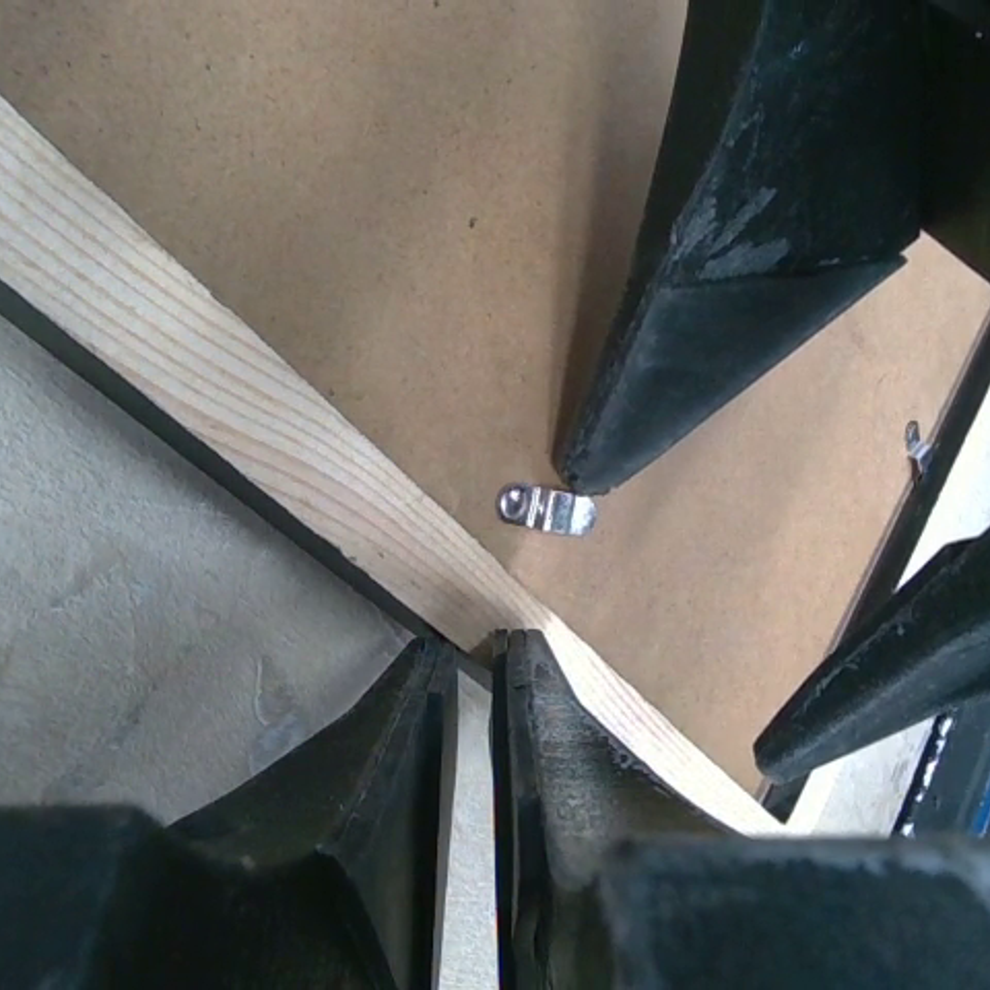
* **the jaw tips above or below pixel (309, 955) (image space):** above
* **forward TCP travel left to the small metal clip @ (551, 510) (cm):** 3
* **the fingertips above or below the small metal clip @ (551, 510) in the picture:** below
